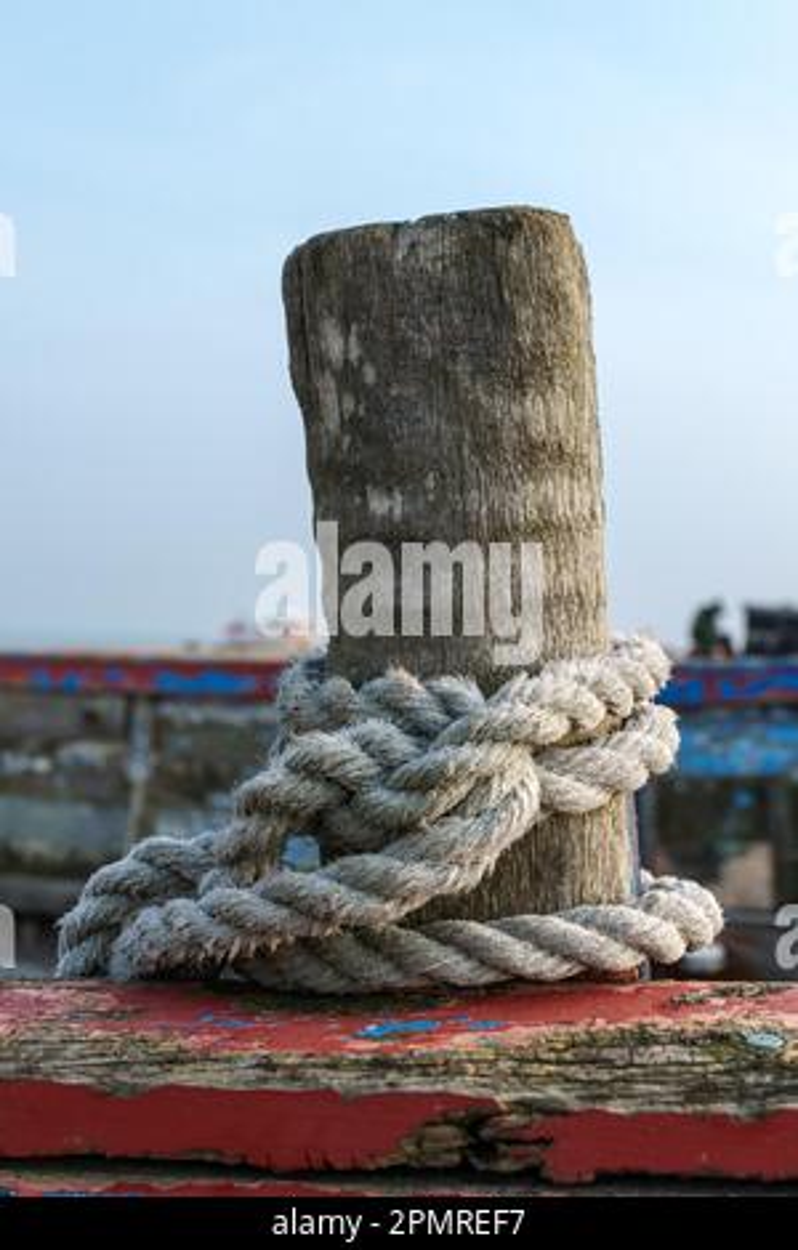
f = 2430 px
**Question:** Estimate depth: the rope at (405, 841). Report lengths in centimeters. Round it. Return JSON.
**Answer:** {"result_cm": 110}

